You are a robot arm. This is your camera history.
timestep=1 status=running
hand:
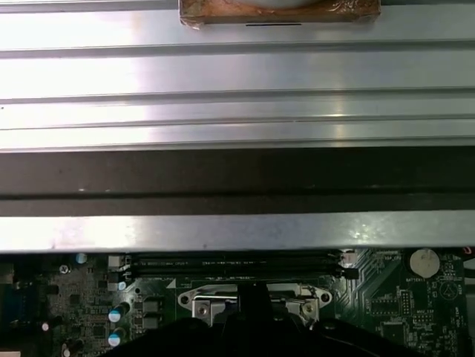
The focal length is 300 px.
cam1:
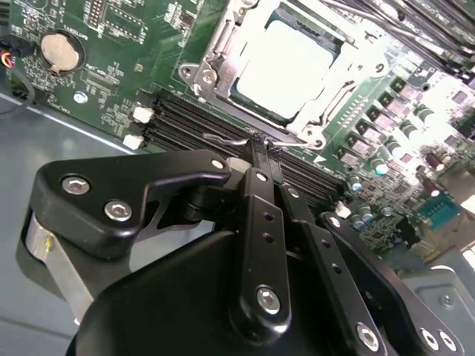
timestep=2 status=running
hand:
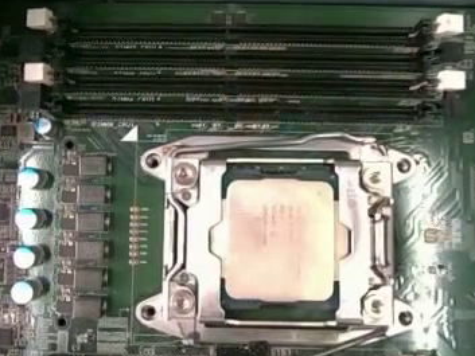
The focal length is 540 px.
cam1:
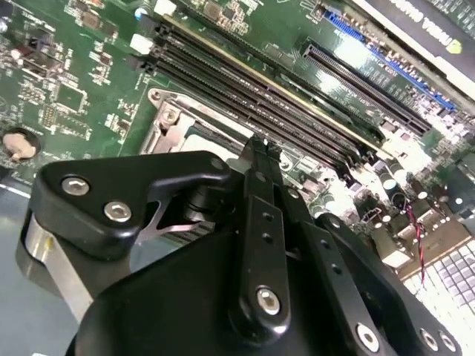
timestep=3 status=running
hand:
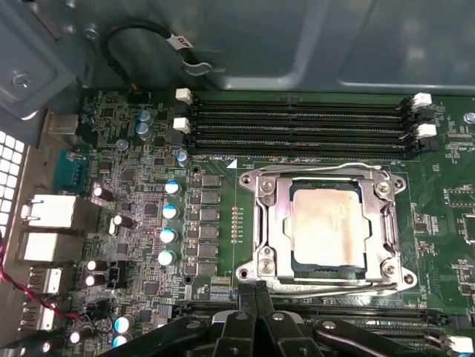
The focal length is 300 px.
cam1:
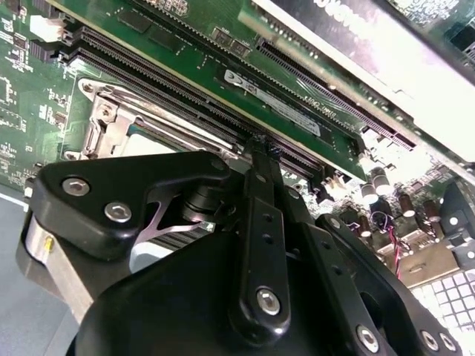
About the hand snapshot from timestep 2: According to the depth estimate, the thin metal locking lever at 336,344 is 20 centimetres from the camera.
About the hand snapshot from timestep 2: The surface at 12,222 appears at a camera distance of 20 centimetres.
